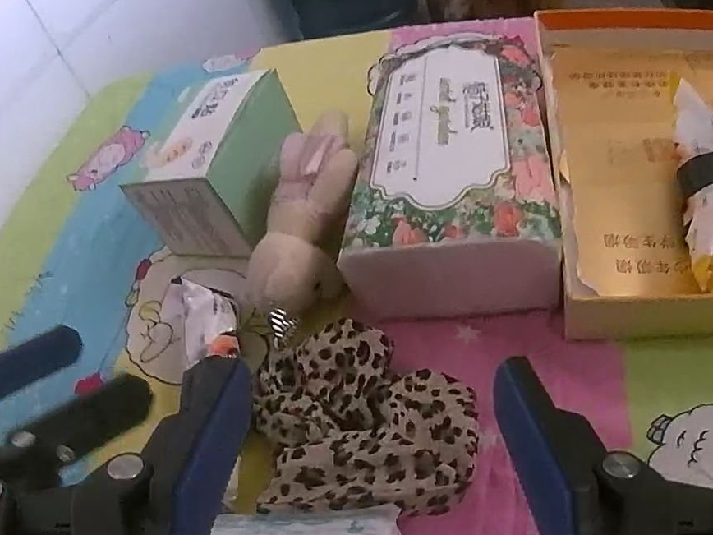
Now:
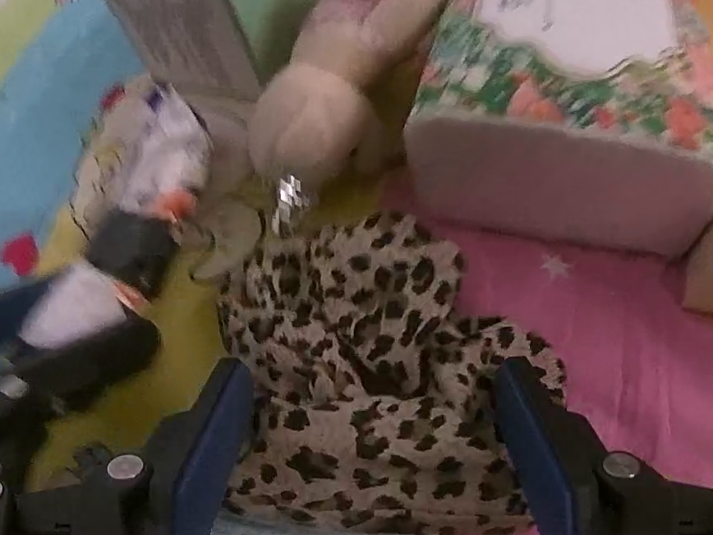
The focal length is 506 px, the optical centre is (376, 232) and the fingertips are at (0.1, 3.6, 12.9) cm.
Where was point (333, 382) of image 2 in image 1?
[320, 429]
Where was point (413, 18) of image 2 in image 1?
[339, 187]
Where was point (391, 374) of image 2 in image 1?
[355, 418]
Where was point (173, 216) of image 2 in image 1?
[223, 354]
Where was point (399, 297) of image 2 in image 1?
[352, 369]
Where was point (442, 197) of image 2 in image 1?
[376, 304]
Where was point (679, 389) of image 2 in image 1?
[574, 397]
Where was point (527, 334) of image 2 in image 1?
[441, 372]
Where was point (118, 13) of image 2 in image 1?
[138, 206]
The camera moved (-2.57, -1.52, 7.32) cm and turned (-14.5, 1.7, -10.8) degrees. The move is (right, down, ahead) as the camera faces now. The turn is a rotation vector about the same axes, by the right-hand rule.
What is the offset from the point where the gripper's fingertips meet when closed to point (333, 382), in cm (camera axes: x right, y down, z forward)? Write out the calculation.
In image 1: (320, 429)
Lens distortion: too large to triangulate
Estimated depth ≈ 12.2 cm
Right of the camera = (x − centre x) × depth ÷ focal length = (333 − 376) × 12.2 ÷ 506 = -1.0 cm
Down from the camera = (y − centre y) × depth ÷ focal length = (382 − 232) × 12.2 ÷ 506 = 3.6 cm
Offset = (right, down, depth) − fingertips = (-1.0, 3.6, 12.2) − (0.1, 3.6, 12.9) = (-1.1, 0.0, -0.7) cm
Between the fingers? yes
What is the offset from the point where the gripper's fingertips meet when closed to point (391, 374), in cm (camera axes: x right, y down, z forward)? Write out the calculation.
In image 1: (355, 418)
Lens distortion: too large to triangulate
Estimated depth ≈ 12.2 cm
Right of the camera = (x − centre x) × depth ÷ focal length = (391 − 376) × 12.2 ÷ 506 = 0.4 cm
Down from the camera = (y − centre y) × depth ÷ focal length = (374 − 232) × 12.2 ÷ 506 = 3.4 cm
Offset = (right, down, depth) − fingertips = (0.4, 3.4, 12.2) − (0.1, 3.6, 12.9) = (0.3, -0.2, -0.7) cm
Between the fingers? yes
